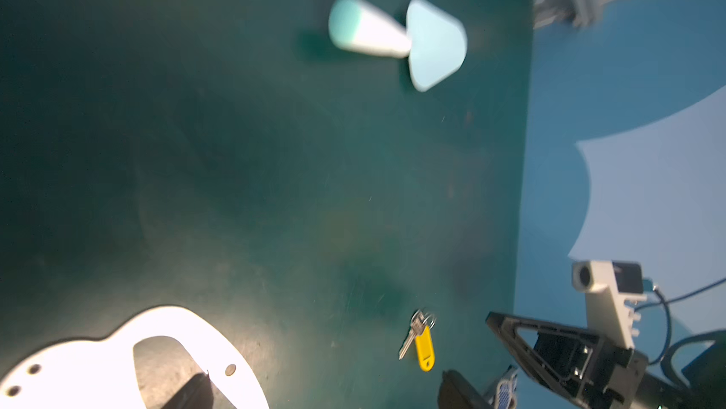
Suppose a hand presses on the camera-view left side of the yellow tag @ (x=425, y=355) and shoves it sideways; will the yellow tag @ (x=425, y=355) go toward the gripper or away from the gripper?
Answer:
Away from the gripper.
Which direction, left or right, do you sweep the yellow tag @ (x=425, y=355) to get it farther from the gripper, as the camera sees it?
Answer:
Right.
